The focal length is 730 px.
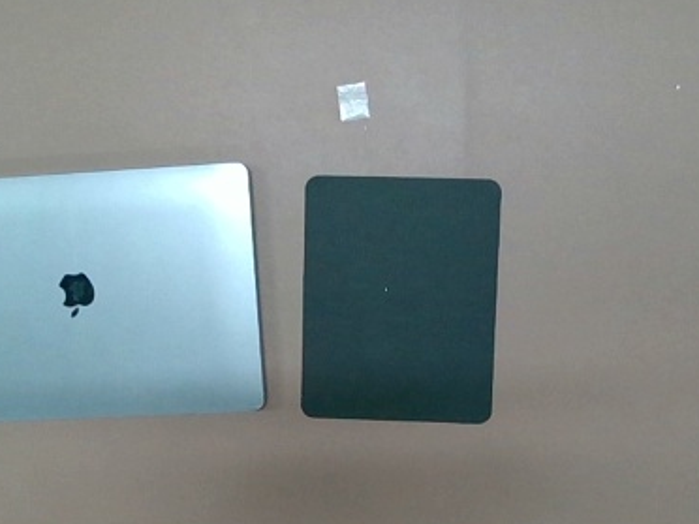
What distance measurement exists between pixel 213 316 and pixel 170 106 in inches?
7.07

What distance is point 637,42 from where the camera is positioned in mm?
591

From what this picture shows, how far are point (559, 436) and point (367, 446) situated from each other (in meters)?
0.16

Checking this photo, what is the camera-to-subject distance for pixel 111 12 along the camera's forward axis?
1.986 ft

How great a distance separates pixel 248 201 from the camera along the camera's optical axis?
60.4 centimetres

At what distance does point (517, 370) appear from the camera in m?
0.61

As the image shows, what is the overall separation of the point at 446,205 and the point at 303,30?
185mm

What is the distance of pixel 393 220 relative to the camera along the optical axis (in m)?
0.61

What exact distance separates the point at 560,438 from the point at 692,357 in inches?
5.05

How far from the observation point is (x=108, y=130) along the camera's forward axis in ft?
2.01

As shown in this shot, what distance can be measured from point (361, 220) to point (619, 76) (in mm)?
239

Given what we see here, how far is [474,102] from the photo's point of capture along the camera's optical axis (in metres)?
0.60

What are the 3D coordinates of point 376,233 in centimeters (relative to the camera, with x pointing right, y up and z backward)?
(2.2, 2.3, -61.0)

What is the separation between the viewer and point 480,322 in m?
0.61

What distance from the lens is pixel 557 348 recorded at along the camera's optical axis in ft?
2.01

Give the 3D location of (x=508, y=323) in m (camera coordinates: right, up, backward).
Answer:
(0.133, -0.052, -0.612)

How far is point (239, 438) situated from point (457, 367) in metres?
0.20

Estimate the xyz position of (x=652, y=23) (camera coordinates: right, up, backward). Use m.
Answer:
(0.243, 0.191, -0.589)
